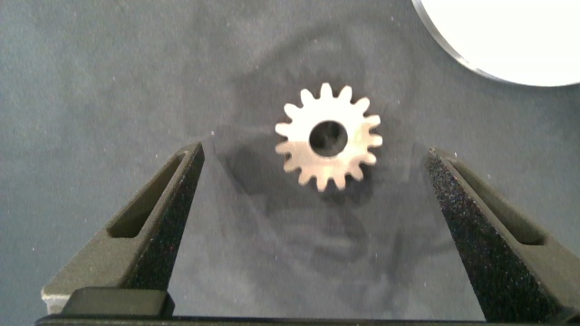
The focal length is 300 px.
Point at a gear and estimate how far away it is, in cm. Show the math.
Pixel: (339, 120)
Edge pixels: (322, 84), (332, 178)
Span in pixels = √((332 − 322)² + (178 − 84)²) = 95 px
Real span ≈ 3.7 cm
Depth = focal length × real span ÷ span in pixels = 300 × 3.7 ÷ 95 = 11.7 cm
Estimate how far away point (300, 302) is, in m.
0.164
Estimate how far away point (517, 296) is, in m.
0.073
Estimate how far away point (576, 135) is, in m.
0.144
